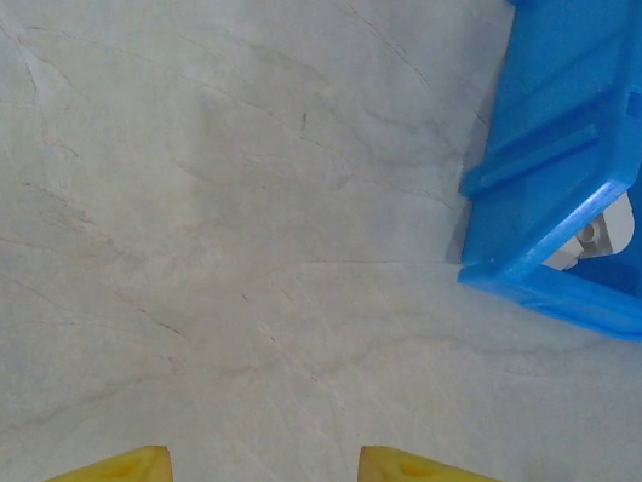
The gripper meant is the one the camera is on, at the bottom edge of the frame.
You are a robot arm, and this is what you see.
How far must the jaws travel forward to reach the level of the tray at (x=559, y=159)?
15 centimetres
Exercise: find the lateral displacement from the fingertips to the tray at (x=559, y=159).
right 13 centimetres
